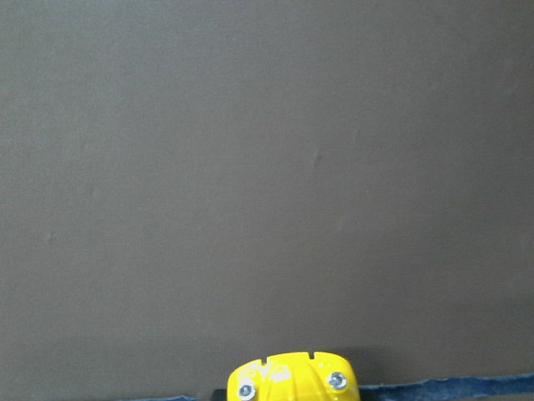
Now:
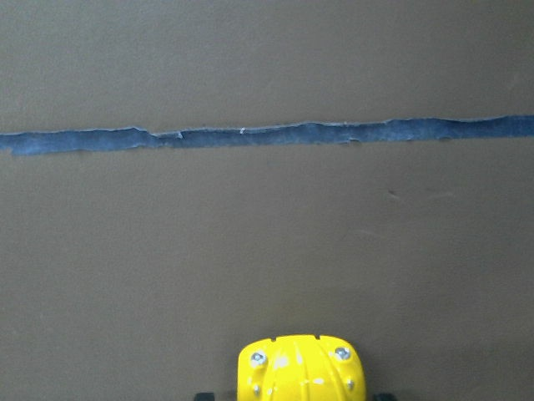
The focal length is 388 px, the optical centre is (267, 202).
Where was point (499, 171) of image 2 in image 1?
out of view
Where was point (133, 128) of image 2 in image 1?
[182, 394]
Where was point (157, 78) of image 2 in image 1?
[201, 346]
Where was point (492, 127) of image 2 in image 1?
[532, 381]
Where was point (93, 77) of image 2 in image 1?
[143, 347]
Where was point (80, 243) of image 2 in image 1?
out of view
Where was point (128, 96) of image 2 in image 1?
[175, 364]
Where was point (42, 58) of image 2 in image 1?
[97, 332]
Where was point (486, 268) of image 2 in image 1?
out of view
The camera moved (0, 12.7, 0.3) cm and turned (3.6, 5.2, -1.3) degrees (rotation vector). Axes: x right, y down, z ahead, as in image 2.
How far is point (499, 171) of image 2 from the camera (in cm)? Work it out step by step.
Same point in image 1: out of view, so can't triangulate
Depth: about 17.2 cm
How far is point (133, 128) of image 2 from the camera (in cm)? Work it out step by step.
Same point in image 1: (182, 394)
Lens distortion: small
Without the rotation = (182, 394) rotated by (-3.6, -5.2, 1.3) degrees = (136, 428)
Parallax in y = 428 - 128 = 300 px
Pixels from centre = 428 - 202 = 226 px
Depth = (focal length * move down - pixels from centre * move ahead) / parallax = (388 * 12.7 - 226 * 0.3) / 300 = (4927.6 - 67.8) / 300 = 4859.8 / 300 = 16.2 cm
